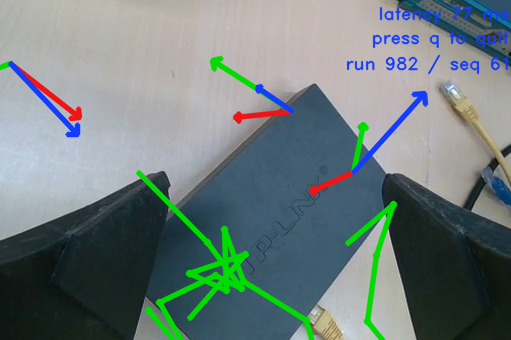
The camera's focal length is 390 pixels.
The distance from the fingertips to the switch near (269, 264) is nine centimetres.
